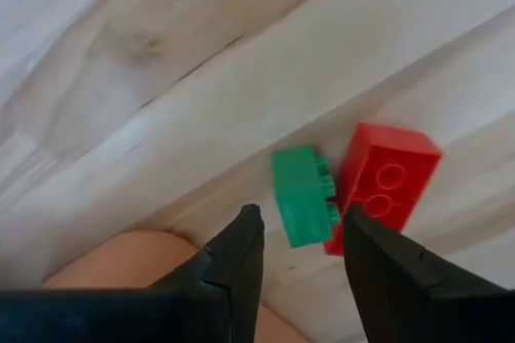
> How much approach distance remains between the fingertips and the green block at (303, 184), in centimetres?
Estimated 2.4 centimetres.
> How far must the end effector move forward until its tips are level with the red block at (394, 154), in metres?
Close to 0.030 metres.
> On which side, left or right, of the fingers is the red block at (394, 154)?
Right, no doubt.
